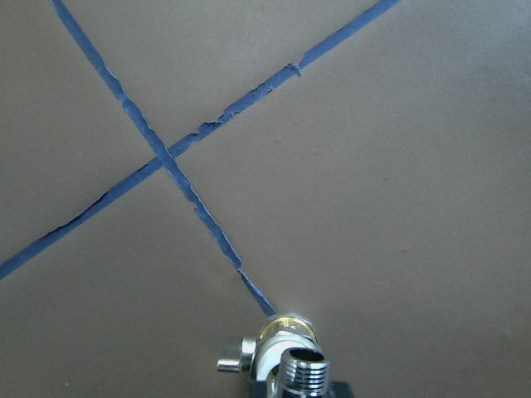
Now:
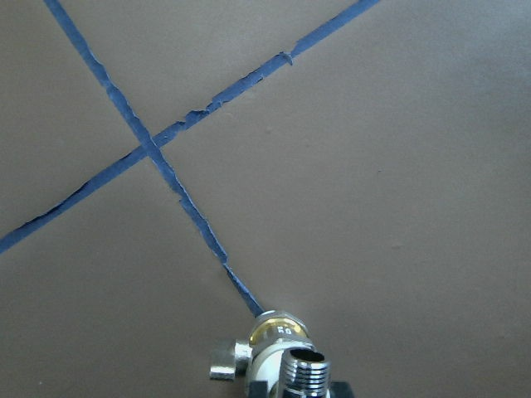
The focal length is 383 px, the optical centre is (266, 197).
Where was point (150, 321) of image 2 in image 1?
[169, 324]
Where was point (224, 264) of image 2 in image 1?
[238, 269]
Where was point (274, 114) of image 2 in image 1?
[283, 124]
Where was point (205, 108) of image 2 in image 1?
[217, 119]
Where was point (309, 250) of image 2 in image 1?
[320, 255]
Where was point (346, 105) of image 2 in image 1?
[353, 114]
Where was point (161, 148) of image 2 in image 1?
[176, 158]
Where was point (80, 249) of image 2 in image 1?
[102, 257]
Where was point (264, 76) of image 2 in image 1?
[273, 88]
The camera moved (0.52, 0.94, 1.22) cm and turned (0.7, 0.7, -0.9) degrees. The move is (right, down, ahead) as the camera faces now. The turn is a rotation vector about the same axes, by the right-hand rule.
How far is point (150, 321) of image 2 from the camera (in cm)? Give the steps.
Same point in image 1: (169, 324)
Lens distortion: small
Corrected for the turn = (169, 324) rotated by (-0.7, -0.7, 0.9) degrees = (162, 328)
Parallax in x = 162 - 150 = 12 px
Pixels from centre = 162 - 266 = -104 px
Depth = (focal length × move right - pixels from centre × move ahead) / parallax = (383 × 0.52 - (-104) × 1.22) / 12 = (199.16 - (-126.88)) / 12 = 326.04 / 12 = 27.2 cm
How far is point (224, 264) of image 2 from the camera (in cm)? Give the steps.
Same point in image 1: (238, 269)
Lens distortion: small
Corrected for the turn = (238, 269) rotated by (-0.7, -0.7, 0.9) degrees = (232, 273)
Parallax in y = 273 - 264 = 9 px, too small to triangulate
Depth by eye ≈ 27.9 cm
